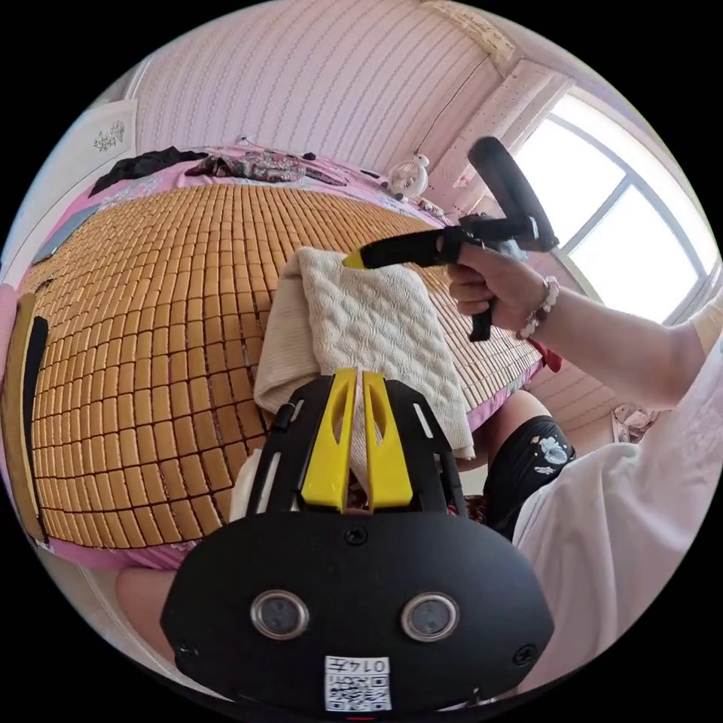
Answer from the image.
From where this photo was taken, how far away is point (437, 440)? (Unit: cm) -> ~7.9 cm
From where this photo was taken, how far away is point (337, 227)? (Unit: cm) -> ~44.0 cm
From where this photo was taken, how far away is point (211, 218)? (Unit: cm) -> ~29.3 cm
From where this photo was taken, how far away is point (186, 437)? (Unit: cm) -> ~14.5 cm
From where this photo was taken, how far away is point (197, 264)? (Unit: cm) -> ~23.2 cm
